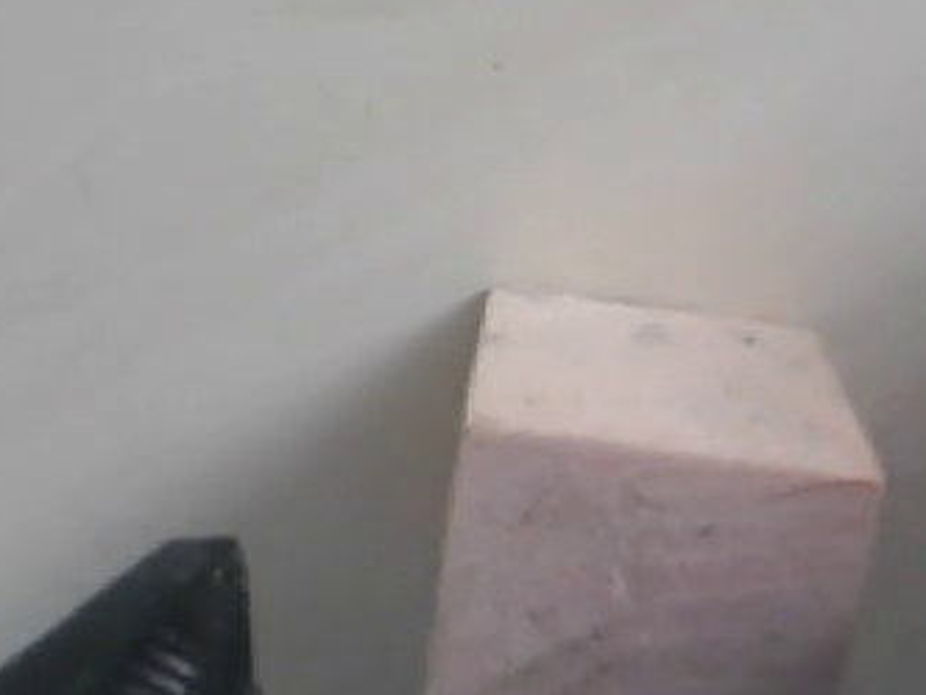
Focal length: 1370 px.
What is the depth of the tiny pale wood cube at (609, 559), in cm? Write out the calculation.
Real size ≈ 3.6 cm
Opposite edges: (450, 536), (861, 596)
Size in the image = √((861 - 450)² + (596 - 536)²) = 415 px
Depth = focal length · real size / size in the image = 1370 · 3.6 / 415 = 11.9 cm
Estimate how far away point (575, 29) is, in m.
0.145
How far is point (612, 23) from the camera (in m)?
0.145
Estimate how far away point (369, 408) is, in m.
0.157
